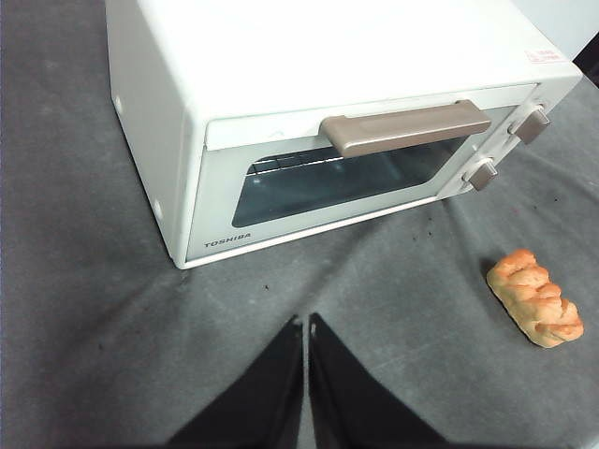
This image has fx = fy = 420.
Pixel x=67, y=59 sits 49 cm from the camera.
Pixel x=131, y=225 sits 40 cm from the camera.
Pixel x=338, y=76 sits 27 cm from the camera.
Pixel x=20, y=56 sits 47 cm from the camera.
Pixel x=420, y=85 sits 29 cm from the camera.
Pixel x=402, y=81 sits 29 cm from the camera.
